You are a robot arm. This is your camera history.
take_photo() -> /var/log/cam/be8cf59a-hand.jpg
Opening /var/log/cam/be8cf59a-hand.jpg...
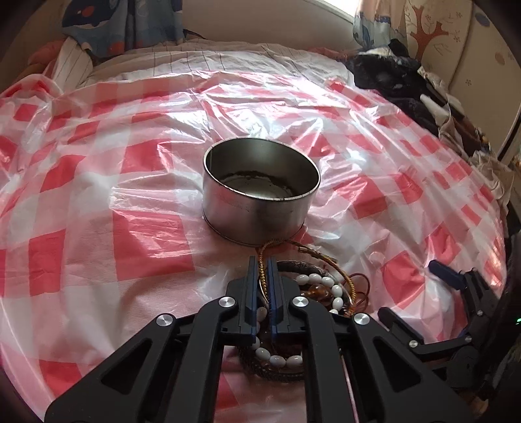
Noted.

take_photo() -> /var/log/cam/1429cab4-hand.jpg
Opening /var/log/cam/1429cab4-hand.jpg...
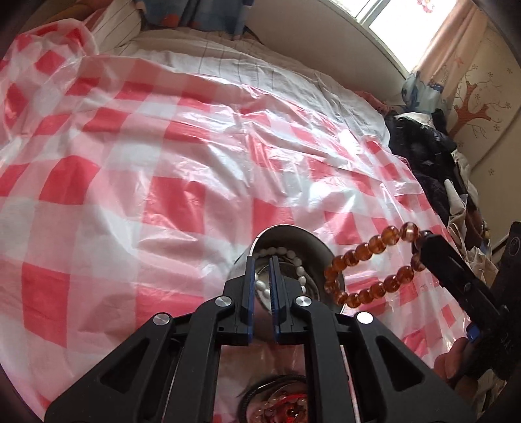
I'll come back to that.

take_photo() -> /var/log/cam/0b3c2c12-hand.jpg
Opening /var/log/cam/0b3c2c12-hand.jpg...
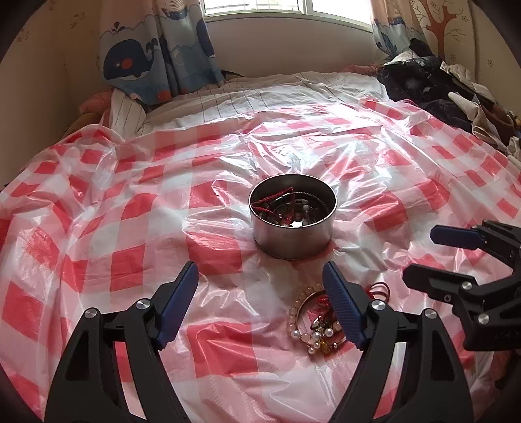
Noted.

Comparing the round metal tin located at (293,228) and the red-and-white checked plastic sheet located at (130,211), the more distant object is the red-and-white checked plastic sheet.
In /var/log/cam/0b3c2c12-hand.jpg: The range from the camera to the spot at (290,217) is 22.4 cm.
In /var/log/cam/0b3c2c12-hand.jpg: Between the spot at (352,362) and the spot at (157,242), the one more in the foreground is the spot at (352,362).
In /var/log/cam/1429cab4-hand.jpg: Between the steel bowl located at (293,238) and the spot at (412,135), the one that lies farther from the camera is the spot at (412,135).
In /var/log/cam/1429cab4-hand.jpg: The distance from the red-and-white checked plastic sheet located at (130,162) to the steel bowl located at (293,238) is 17.7 cm.
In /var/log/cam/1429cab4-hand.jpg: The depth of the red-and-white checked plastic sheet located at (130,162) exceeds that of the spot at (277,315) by 9.3 cm.
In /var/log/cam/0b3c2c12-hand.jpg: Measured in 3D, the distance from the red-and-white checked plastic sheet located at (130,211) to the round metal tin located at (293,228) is 23.4 cm.
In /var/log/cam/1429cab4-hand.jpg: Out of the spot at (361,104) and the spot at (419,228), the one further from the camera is the spot at (361,104).
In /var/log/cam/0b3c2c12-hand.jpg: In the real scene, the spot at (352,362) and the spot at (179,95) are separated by 96.9 cm, point to point.
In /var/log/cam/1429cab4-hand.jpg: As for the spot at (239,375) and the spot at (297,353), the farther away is the spot at (297,353).
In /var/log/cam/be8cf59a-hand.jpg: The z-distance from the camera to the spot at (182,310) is 11.3 cm.
